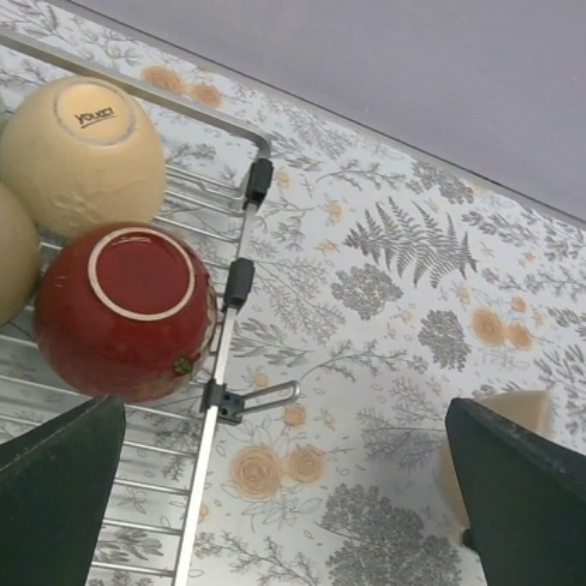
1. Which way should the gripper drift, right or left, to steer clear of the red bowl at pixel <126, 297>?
right
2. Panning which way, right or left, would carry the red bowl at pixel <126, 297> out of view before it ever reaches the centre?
right
